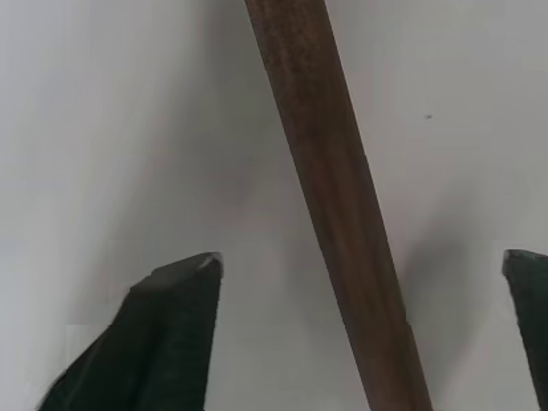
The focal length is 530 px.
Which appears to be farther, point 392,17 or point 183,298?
point 392,17

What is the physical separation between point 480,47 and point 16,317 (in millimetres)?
132

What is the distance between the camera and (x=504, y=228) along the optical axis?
0.401 ft

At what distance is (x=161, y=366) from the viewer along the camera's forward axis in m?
0.070

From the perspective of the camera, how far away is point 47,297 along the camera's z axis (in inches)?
5.32

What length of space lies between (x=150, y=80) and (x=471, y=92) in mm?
75

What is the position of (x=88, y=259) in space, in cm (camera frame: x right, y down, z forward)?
(-4.5, 1.3, 13.3)

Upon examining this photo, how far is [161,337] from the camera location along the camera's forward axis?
7.2 cm

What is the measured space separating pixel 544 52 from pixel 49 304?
0.441 ft

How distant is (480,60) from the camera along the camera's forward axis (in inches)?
4.66

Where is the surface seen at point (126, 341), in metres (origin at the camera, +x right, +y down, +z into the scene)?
(-0.020, 0.018, 0.072)

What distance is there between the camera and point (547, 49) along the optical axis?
0.117 metres

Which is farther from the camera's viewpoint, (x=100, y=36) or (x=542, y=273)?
(x=100, y=36)

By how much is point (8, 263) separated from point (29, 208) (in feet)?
0.050

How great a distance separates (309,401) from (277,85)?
0.076 m

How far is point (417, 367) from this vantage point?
10.5cm

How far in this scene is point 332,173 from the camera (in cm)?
9.1

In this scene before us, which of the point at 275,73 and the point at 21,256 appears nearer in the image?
the point at 275,73

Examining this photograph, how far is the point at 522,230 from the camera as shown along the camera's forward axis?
12.2 centimetres

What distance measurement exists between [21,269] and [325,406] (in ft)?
0.270

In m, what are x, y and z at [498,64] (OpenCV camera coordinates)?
(0.052, -0.033, 0.118)
